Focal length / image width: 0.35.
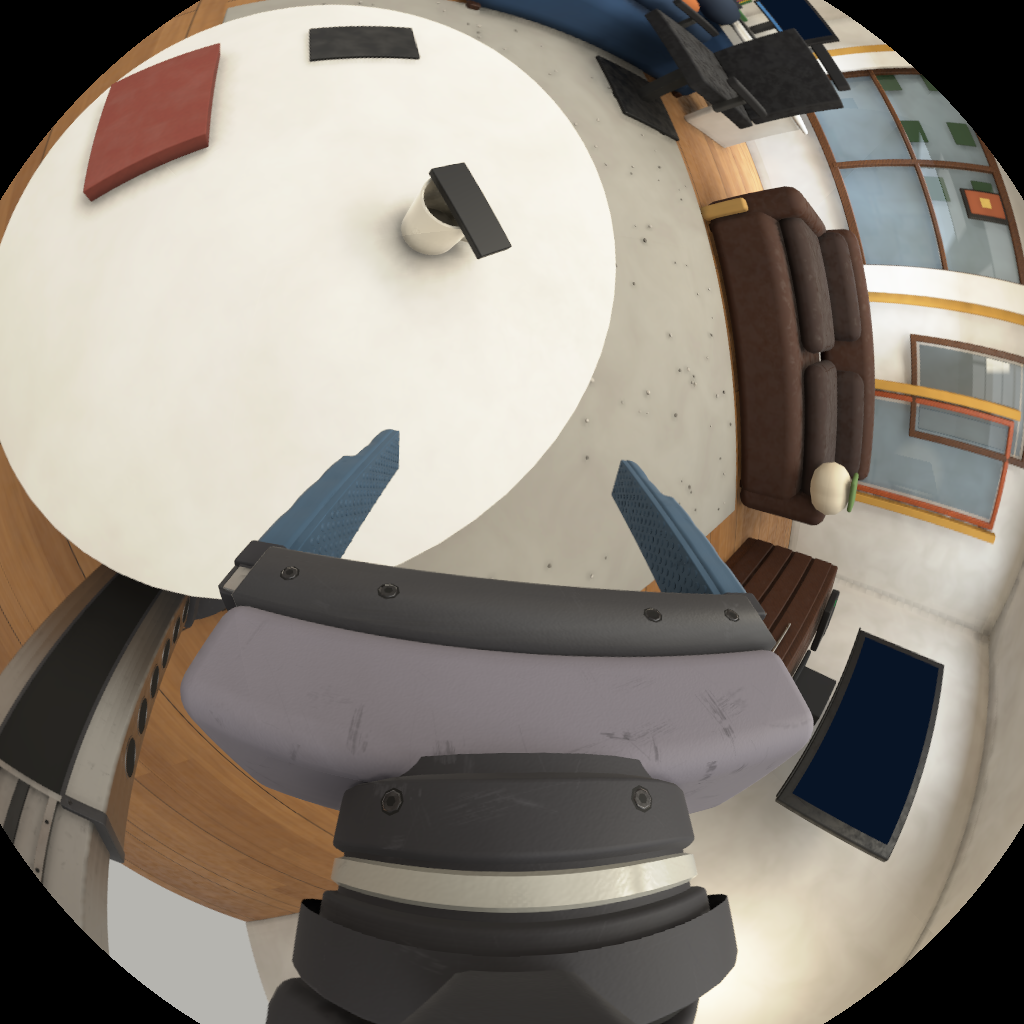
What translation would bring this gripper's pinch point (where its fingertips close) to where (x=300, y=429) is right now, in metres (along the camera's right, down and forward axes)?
(-0.264, -0.075, 0.185)

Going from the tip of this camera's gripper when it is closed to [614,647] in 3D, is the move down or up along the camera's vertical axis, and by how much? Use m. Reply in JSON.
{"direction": "down", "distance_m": 0.056}

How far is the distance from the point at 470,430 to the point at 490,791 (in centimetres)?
51.0

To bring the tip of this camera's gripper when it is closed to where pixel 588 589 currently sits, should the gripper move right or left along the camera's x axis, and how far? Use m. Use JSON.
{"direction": "right", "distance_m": 0.019}

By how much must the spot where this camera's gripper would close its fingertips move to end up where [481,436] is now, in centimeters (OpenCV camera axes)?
(-4.4, -8.4, 32.3)

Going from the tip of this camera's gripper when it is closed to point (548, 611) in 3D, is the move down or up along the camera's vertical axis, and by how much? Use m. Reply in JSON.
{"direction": "down", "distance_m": 0.049}

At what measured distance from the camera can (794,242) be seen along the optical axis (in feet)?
3.590

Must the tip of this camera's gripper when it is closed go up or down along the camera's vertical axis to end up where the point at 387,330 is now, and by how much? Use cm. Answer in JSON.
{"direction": "up", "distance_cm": 21.1}

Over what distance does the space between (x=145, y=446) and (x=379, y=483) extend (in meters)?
0.409

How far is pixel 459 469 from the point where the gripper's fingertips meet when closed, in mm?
327

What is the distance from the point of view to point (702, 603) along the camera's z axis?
0.081 meters

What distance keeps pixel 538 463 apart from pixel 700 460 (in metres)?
1.038

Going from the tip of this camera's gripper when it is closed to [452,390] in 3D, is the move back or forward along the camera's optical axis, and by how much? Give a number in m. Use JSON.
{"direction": "forward", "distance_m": 0.281}

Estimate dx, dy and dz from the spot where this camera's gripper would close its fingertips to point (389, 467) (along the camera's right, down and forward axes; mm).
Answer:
(-64, 5, -22)

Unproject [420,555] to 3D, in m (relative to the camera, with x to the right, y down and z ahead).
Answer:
(-0.261, 0.124, 1.002)

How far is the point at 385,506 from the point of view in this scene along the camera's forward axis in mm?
477

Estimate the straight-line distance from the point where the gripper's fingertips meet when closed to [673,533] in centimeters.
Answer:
10.4

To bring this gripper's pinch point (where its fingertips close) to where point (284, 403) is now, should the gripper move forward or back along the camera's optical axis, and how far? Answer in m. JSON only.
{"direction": "forward", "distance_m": 0.166}

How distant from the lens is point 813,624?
59.53 inches

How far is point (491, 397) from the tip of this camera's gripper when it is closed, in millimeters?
347
